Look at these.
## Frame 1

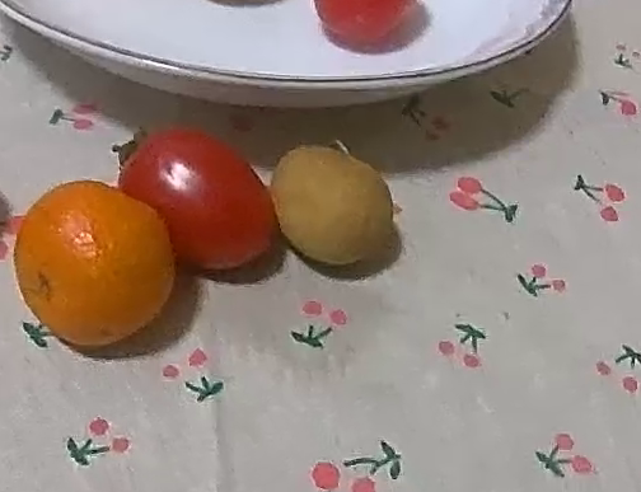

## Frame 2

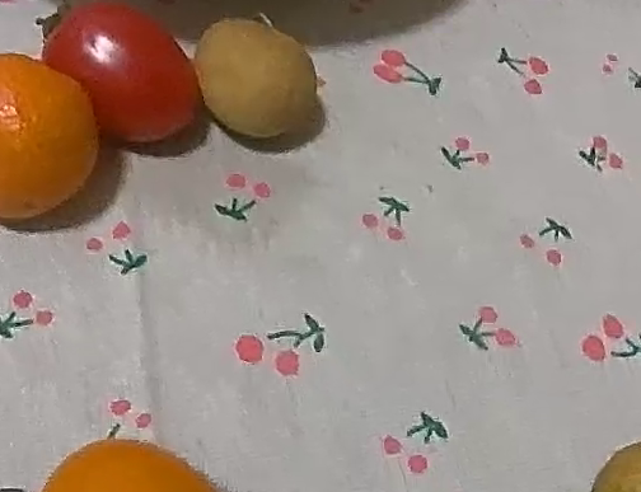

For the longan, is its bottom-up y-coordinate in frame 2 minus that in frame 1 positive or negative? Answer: Positive.
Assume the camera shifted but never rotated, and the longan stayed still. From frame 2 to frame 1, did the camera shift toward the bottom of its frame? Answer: No.
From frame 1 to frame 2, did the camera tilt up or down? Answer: Down.
